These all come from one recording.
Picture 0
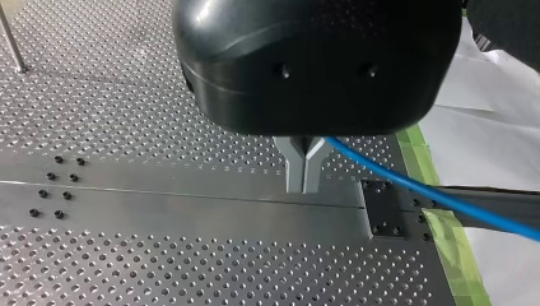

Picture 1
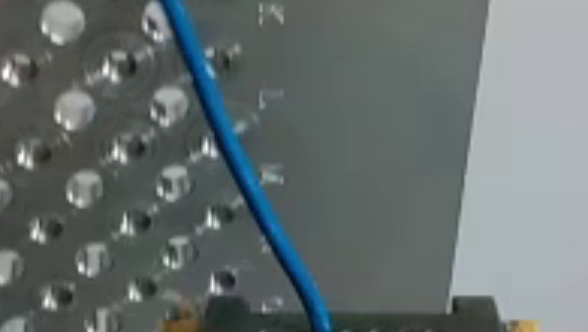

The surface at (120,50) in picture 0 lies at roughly 73.7 cm from the camera.
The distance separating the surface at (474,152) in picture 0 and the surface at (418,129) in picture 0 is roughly 10.4 cm.
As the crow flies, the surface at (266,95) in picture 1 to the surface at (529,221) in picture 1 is 97.4 cm.
